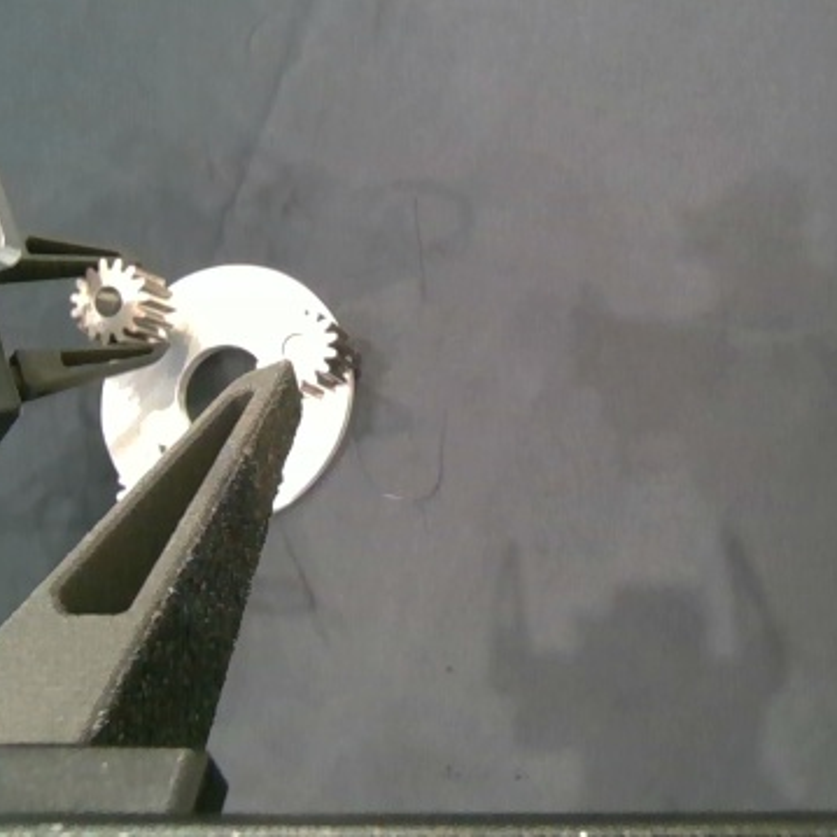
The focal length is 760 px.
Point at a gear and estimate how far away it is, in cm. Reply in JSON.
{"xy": [120, 301], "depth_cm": 37.2}
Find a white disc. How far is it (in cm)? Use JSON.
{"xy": [243, 308], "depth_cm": 40.6}
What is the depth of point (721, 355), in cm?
36.9
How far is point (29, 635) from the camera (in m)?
0.073
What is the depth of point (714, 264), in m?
0.378
